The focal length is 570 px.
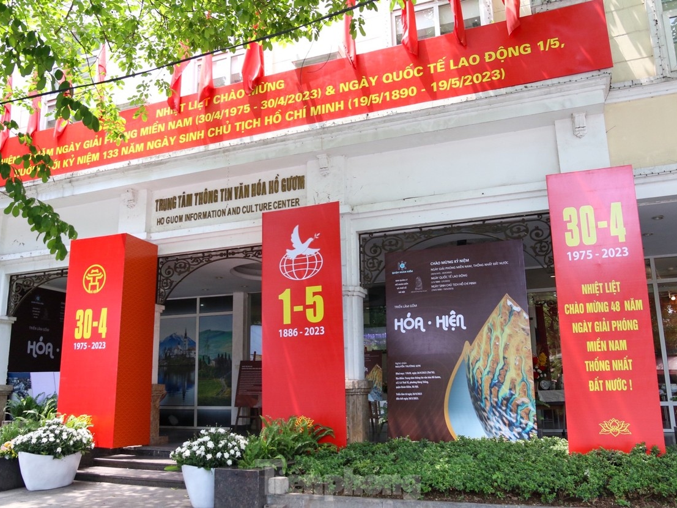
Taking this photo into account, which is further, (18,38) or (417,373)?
(417,373)

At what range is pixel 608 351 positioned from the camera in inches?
248

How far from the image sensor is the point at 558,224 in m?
6.73

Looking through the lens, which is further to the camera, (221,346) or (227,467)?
(221,346)

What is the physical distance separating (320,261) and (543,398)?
4.97 meters

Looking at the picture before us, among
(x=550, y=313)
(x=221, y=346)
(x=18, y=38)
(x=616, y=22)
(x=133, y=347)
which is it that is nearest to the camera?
(x=18, y=38)

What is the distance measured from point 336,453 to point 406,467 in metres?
1.12

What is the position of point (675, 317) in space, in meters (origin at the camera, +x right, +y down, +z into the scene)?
(6.01, 1.14, 10.12)

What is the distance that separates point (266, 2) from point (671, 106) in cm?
526

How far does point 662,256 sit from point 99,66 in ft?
34.9

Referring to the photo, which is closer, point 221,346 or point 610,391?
point 610,391

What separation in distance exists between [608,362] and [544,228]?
274 centimetres

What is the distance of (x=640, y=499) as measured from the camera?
5.15 m

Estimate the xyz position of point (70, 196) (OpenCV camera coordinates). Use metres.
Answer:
(-4.60, -0.98, 9.73)

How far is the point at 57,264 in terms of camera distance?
1021cm

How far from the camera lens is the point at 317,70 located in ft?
27.2

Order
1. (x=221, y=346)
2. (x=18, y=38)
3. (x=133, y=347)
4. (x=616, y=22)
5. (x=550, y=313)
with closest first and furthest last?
1. (x=18, y=38)
2. (x=616, y=22)
3. (x=133, y=347)
4. (x=550, y=313)
5. (x=221, y=346)

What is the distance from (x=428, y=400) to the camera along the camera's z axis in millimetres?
7512

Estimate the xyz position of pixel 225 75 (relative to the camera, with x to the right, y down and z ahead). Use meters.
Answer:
(-2.09, -3.30, 10.51)

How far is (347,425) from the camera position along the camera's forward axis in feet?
24.1

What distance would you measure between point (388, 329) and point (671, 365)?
5.67 meters

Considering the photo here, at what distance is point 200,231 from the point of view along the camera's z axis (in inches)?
354

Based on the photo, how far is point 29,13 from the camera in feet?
29.5
